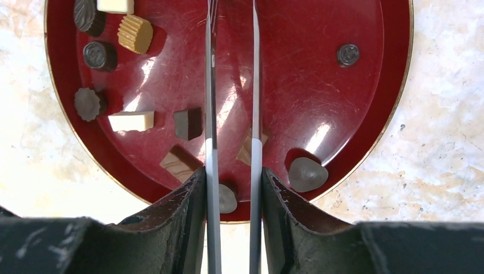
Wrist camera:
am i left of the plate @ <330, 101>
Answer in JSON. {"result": true}
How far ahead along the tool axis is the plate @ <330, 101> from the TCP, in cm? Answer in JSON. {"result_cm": 9}
